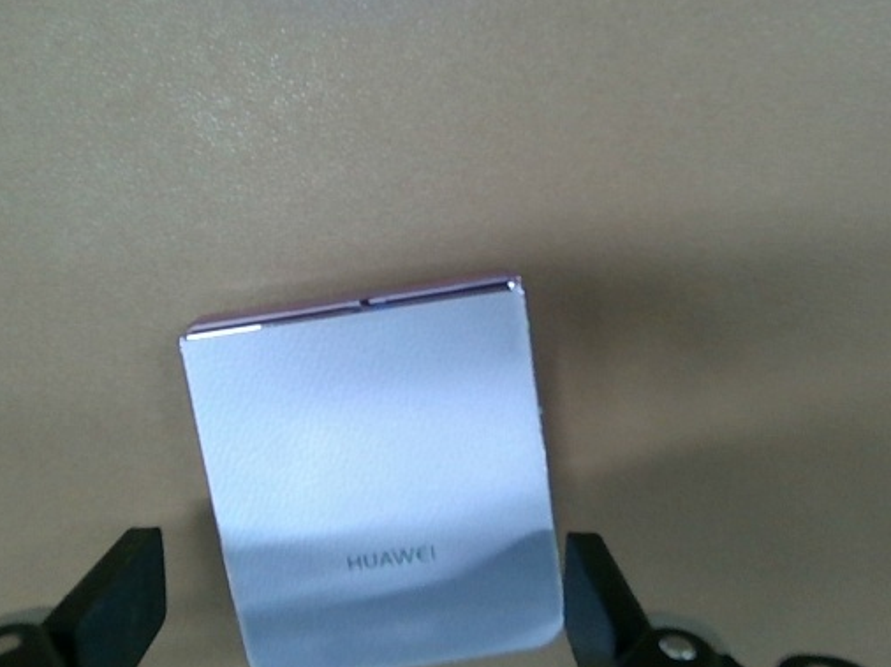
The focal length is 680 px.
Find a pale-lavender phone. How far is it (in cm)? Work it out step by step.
Location: (370, 458)
Endpoints: (213, 510), (546, 459)
Span in pixels = sqrt((546 - 213)**2 + (510 - 459)**2) = 337 px
Real span ~ 7.1 cm
Depth = focal length * real span / span in pixels = 680 * 7.1 / 337 = 14.3 cm
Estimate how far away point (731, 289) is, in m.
0.155
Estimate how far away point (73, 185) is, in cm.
15.5
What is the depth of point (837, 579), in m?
0.166
